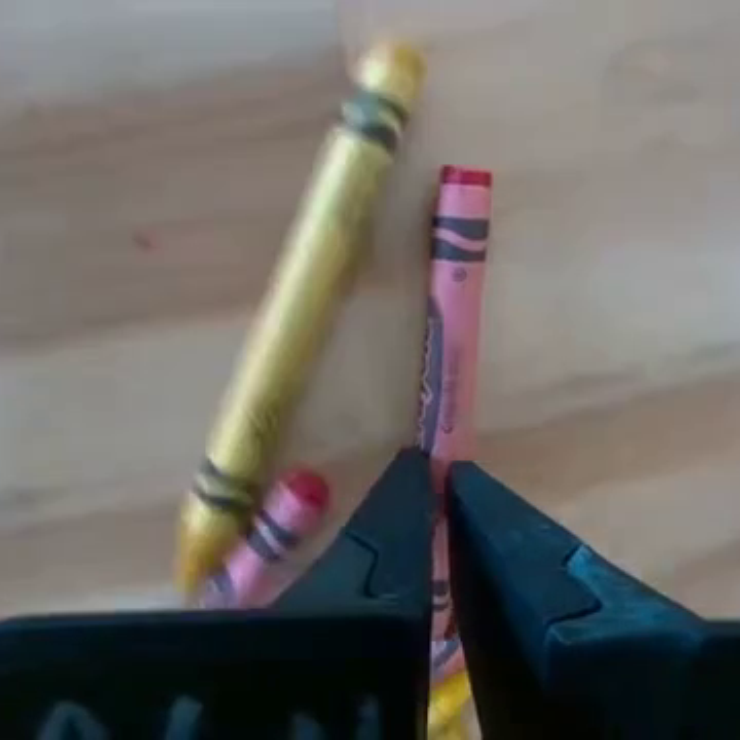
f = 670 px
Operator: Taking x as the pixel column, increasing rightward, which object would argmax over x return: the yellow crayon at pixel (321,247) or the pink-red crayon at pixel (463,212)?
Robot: the pink-red crayon
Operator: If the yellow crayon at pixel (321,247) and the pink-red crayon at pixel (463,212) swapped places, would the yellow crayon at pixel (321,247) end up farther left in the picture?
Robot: no
